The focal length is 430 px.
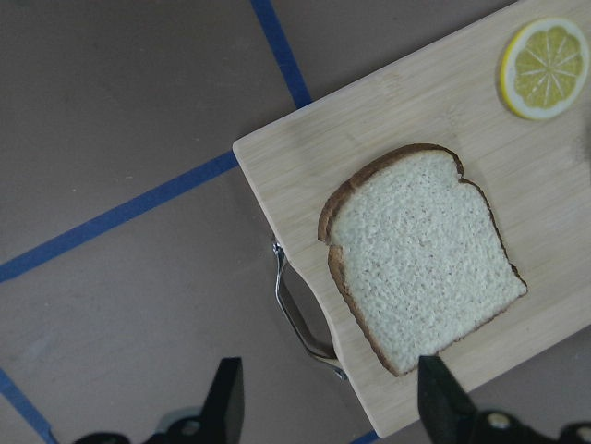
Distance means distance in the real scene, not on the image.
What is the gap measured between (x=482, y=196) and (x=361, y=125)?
0.277ft

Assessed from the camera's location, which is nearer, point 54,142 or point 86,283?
point 54,142

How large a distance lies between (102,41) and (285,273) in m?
0.166

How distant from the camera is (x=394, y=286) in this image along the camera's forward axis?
267 millimetres

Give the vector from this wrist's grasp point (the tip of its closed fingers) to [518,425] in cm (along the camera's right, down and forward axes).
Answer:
(4.3, -0.9, -5.4)

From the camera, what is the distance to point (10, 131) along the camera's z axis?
22.1 cm

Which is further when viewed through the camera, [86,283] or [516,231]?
[516,231]

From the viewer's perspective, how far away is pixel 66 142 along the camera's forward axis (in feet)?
0.749

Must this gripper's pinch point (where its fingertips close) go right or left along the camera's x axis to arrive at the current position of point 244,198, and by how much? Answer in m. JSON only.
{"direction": "left", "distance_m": 0.045}

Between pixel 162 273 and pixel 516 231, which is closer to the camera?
pixel 162 273

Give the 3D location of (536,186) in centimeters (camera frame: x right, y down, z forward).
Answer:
(15.3, -2.1, 27.8)

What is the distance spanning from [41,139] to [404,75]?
201 millimetres

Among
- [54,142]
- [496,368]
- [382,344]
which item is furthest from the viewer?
[496,368]

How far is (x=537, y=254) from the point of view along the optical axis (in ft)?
0.964

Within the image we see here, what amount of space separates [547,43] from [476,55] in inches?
1.69

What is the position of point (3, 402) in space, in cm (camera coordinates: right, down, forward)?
(-18.5, 11.4, 26.2)

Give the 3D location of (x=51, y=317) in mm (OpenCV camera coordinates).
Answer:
(-149, 59, 253)

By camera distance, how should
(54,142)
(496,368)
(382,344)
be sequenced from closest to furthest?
(54,142), (382,344), (496,368)

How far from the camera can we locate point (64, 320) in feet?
0.838

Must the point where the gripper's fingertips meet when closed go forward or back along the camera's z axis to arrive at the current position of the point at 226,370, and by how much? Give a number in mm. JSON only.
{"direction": "back", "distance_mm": 18}

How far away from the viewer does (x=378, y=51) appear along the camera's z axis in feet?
0.813

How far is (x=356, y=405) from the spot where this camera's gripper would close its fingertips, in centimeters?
18.2

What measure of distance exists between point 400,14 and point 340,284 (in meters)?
0.161

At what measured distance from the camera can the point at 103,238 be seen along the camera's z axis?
0.808ft

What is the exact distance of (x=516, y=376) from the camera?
1.128ft

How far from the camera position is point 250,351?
0.287m

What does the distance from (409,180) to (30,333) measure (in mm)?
241
